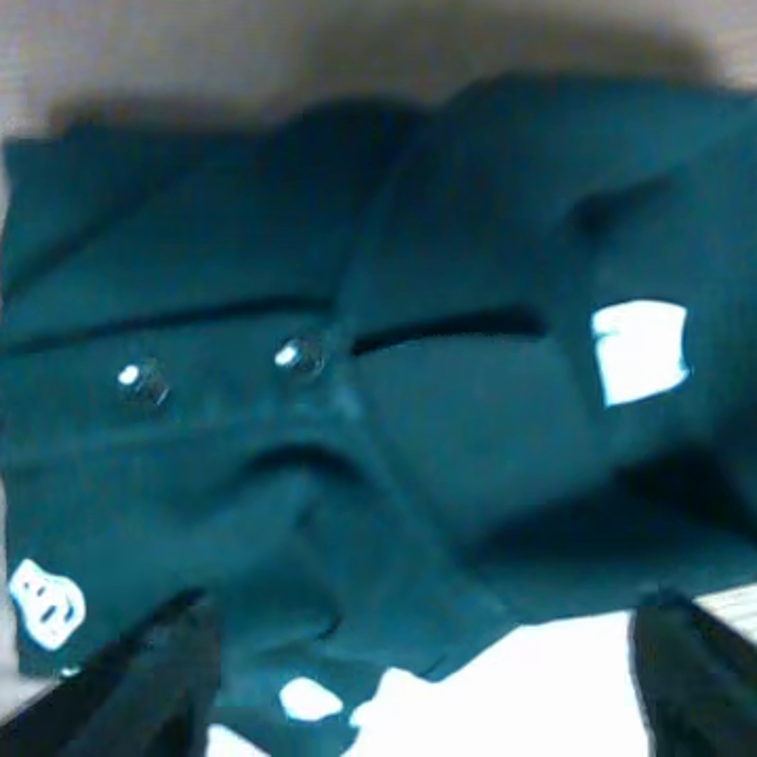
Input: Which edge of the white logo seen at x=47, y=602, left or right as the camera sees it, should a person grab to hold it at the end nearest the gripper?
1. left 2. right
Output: 2.
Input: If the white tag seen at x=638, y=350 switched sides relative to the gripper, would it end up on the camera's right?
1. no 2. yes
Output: 1.
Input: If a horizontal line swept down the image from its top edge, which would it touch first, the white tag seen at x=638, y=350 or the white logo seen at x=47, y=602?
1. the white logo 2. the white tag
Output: 2.
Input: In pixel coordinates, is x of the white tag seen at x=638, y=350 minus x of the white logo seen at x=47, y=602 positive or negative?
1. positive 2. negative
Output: 1.
